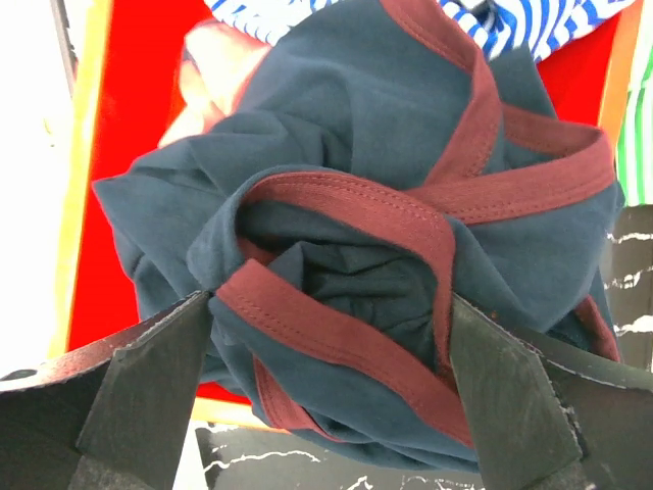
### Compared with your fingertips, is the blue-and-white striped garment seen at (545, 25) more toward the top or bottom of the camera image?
top

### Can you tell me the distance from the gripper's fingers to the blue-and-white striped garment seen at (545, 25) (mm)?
160

